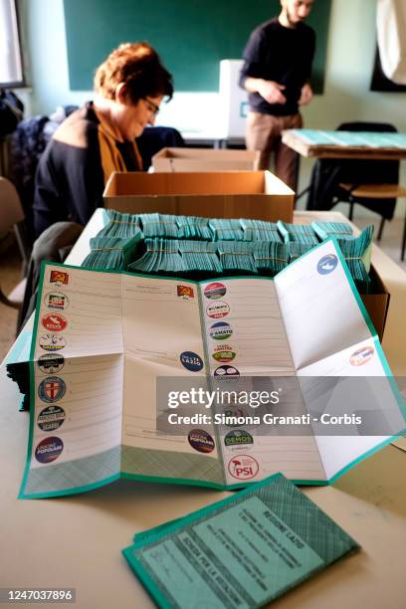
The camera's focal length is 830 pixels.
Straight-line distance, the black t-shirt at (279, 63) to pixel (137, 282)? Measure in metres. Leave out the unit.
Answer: 3.00
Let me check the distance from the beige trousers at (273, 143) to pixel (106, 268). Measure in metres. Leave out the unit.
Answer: 3.20
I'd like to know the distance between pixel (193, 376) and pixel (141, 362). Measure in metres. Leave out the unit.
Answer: 0.11
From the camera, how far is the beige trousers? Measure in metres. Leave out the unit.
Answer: 4.85
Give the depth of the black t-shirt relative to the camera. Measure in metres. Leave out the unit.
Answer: 4.48
